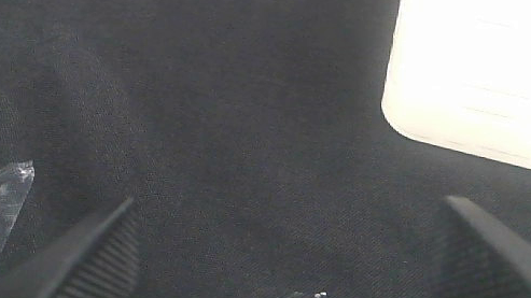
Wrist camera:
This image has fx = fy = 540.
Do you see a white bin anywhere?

Yes.

